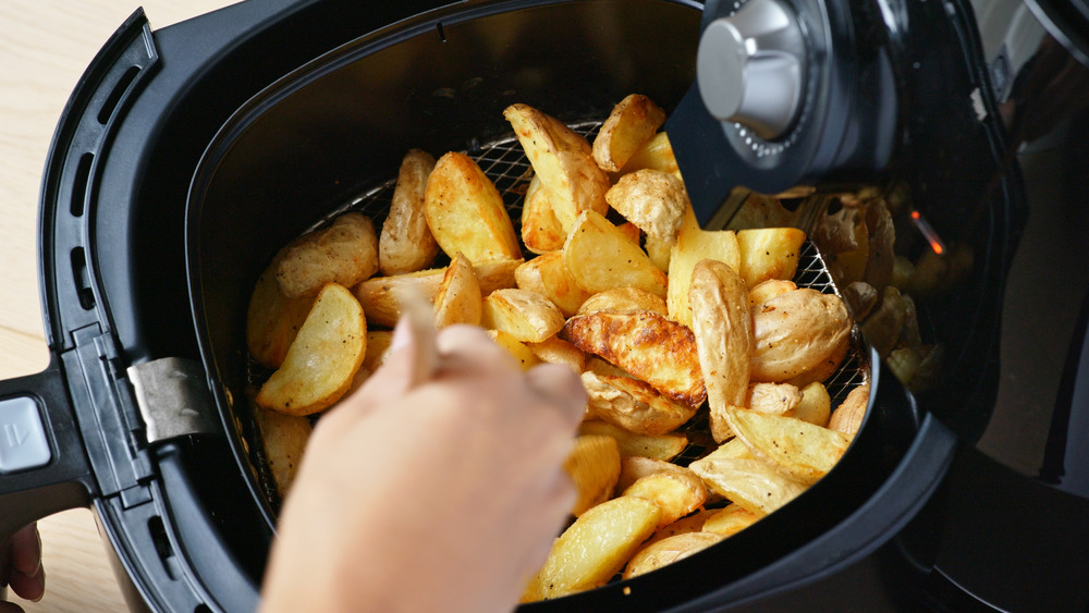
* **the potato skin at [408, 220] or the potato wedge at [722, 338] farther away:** The potato skin
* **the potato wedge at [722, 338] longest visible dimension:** 3 inches
